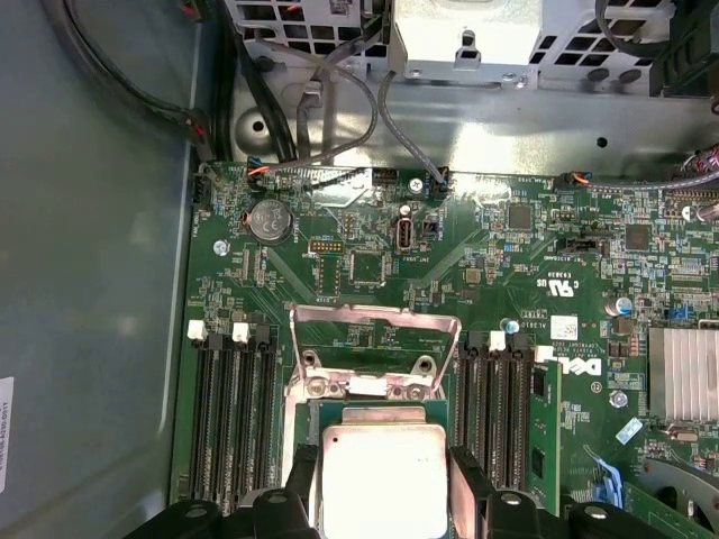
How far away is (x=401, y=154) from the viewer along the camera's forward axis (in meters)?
0.236

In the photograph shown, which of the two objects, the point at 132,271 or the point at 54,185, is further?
the point at 132,271

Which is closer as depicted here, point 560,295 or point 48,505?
point 48,505

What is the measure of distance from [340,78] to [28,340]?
19.1 centimetres

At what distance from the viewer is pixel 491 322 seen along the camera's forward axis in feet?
0.703

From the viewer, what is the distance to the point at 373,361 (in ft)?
0.700

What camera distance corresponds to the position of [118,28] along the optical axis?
154 millimetres

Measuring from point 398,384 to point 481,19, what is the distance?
14.9 centimetres

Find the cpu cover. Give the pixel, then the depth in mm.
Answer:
(373, 313), 215 mm

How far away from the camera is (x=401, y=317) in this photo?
0.701 feet

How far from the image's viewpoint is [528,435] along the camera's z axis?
20.3cm

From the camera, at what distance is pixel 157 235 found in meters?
0.193

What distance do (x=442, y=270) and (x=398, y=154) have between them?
67 millimetres

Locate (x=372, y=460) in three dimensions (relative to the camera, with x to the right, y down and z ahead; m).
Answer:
(0.004, 0.061, 0.144)

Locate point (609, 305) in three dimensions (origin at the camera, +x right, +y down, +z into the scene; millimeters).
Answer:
(121, 15, 213)

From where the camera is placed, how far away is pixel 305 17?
205mm

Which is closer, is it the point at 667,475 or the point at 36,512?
the point at 36,512

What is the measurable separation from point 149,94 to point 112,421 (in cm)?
12.2
